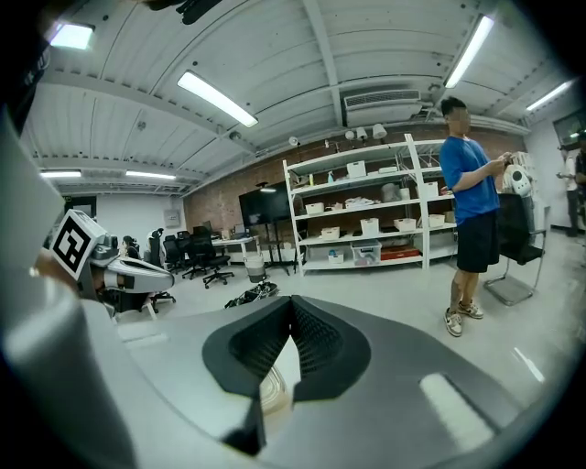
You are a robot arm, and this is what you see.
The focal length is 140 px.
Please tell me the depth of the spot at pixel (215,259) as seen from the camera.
2.49 m
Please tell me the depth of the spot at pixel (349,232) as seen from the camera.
2.34 m
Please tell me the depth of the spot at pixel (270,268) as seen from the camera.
2.93 m
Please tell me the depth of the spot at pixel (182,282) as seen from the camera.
2.54 m
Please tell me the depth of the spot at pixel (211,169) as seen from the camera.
3.73 m
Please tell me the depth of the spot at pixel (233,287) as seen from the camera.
2.24 m
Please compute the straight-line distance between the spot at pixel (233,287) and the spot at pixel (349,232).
2.29 m
